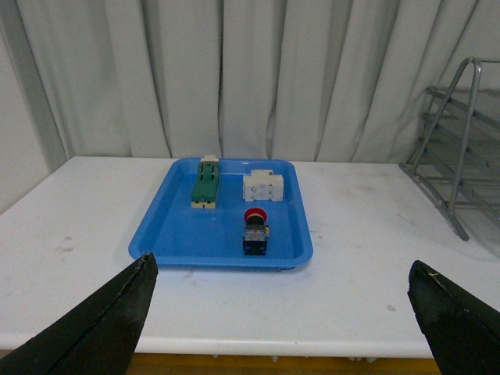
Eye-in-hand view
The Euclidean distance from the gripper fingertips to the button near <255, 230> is 14.6 inches.
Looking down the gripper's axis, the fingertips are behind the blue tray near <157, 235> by 12.7 inches.
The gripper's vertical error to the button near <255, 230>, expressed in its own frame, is 8.5 inches down.
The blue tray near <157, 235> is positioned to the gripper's left.
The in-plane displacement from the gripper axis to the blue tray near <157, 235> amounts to 6.2 inches left and 9.5 inches down.
